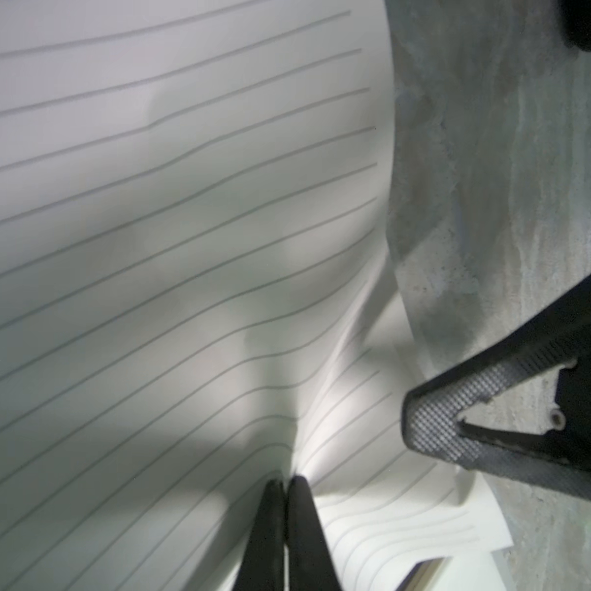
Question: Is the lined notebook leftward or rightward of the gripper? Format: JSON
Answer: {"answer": "left"}

